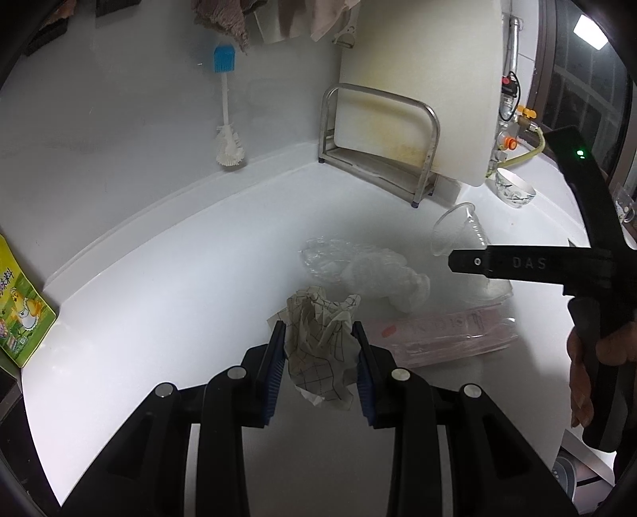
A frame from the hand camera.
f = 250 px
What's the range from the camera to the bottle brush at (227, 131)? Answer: 283 mm
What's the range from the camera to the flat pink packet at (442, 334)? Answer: 213 mm
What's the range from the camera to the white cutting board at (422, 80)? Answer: 253 mm
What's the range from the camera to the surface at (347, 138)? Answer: 393 mm
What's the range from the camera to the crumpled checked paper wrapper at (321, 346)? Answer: 110 mm
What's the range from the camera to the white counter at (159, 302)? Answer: 220 mm
